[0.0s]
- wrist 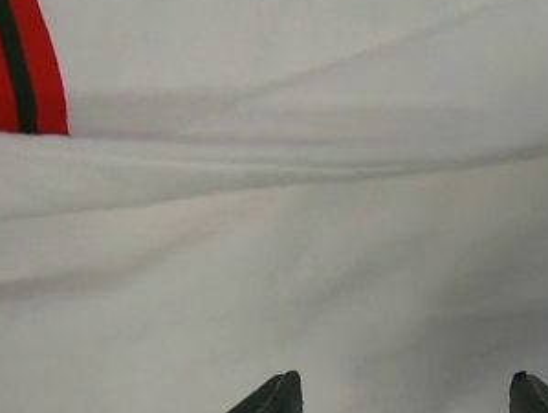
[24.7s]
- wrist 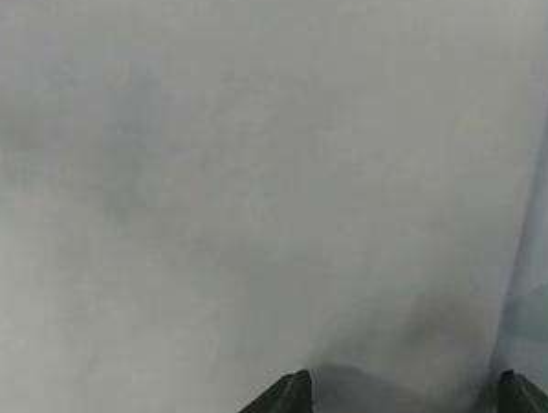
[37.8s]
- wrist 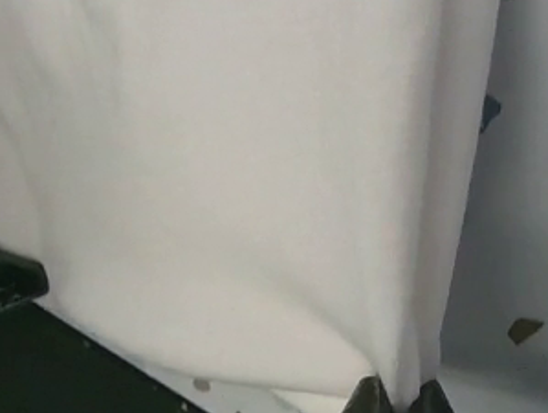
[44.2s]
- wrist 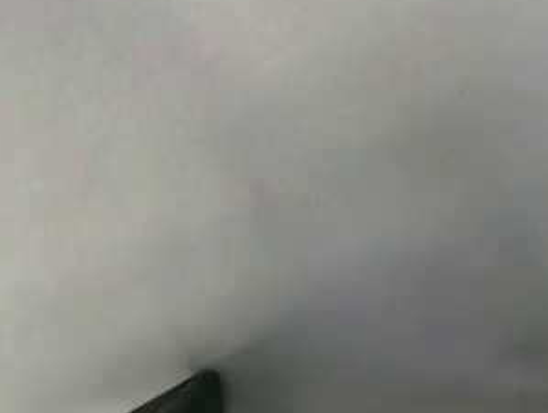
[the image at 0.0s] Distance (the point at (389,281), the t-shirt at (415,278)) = 7 mm
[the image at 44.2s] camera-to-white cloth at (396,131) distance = 143 mm
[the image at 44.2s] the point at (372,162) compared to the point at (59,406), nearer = the point at (372,162)
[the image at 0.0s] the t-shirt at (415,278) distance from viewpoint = 181 mm
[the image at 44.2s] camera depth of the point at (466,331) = 141 mm
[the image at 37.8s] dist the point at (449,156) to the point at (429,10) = 27 mm
